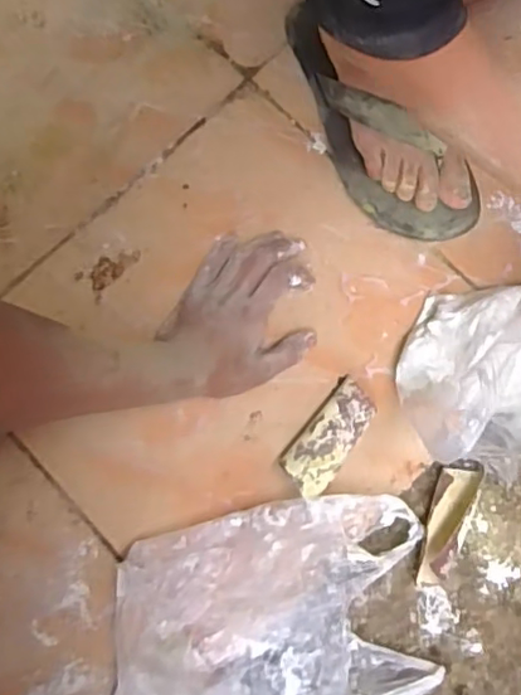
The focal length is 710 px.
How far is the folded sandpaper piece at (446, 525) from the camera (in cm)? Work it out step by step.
Endpoints: (464, 463), (426, 586)
Actual size ~ 10.9 cm
Size in pixels = sqrt((464 - 426)**2 + (586 - 463)**2) = 129 px
Depth = focal length * actual size / size in pixels = 710 * 10.9 / 129 = 60.0 cm
